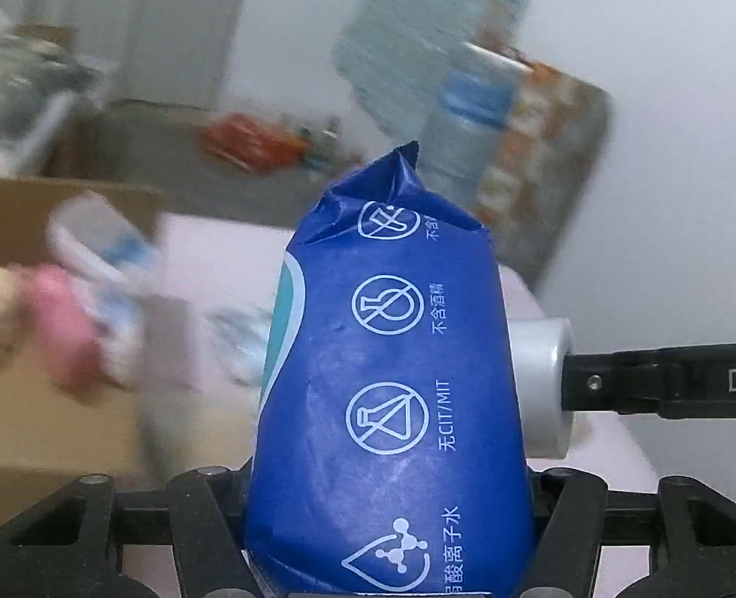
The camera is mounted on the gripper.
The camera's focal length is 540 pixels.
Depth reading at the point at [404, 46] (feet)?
roughly 6.4 ft
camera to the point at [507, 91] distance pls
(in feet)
roughly 3.8 ft
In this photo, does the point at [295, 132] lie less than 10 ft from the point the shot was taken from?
yes
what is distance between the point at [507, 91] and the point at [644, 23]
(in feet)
roughly 1.2 ft
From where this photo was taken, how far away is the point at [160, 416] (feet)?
roughly 1.2 ft
